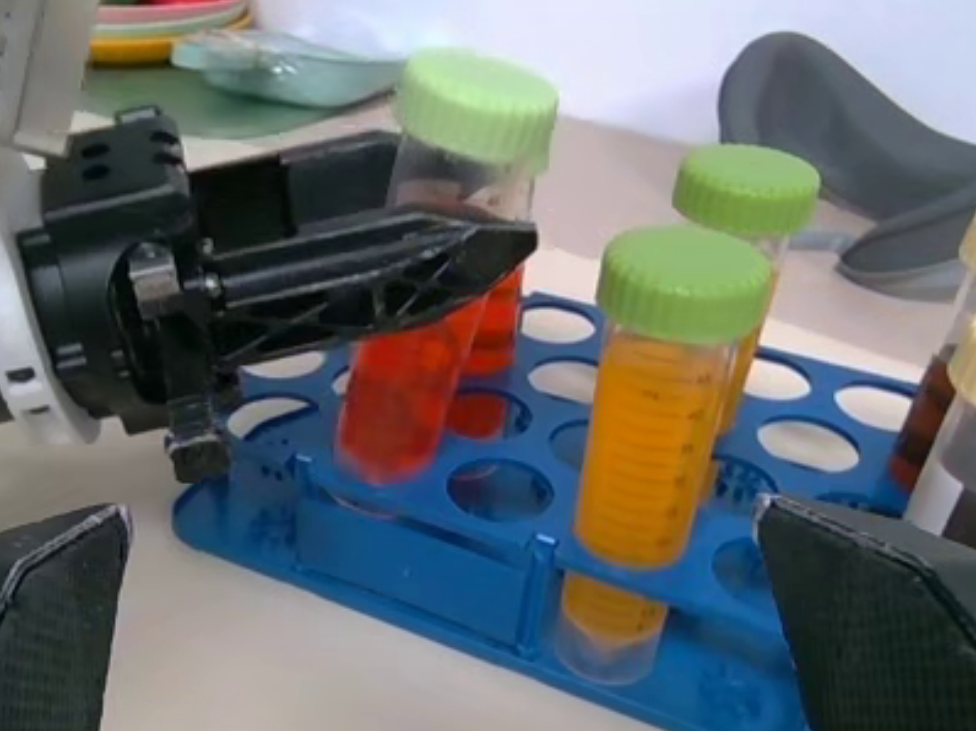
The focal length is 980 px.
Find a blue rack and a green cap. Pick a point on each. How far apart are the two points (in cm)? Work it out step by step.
Blue rack: at (459, 555), depth ≈ 25.1 cm
Green cap: at (469, 104), depth ≈ 23.3 cm
Difference across the image ≈ 10.9 cm
Depth difference = 25.1 - 23.3 = 1.8 cm
Total distance = sqrt(difference across the image^2 + depth difference^2) = sqrt(10.9^2 + 1.8^2) = 11.0 cm
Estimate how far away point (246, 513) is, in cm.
29.0
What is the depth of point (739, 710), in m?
0.241
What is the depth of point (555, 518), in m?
0.248
